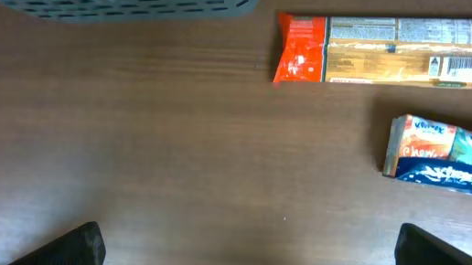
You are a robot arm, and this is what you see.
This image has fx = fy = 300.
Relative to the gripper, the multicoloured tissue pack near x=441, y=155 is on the right.
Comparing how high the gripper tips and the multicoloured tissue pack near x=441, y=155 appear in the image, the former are lower.
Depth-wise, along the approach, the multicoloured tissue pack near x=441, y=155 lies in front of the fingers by 200 millimetres.
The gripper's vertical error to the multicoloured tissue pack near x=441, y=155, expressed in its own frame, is 83 millimetres down.
